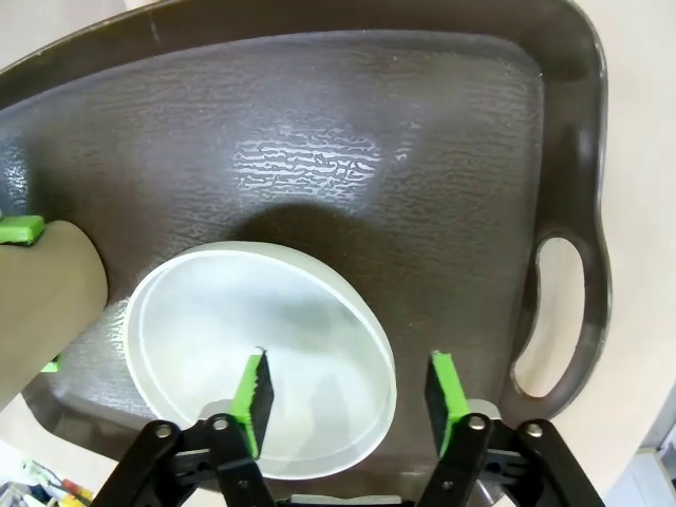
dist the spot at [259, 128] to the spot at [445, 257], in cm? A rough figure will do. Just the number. 10
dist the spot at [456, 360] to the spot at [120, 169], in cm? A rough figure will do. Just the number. 20
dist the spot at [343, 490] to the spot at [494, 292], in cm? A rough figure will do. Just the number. 16
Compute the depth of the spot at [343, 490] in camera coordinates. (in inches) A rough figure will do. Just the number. 9
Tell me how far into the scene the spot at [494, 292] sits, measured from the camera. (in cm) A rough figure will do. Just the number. 17
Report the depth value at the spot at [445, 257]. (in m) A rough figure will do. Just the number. 0.17
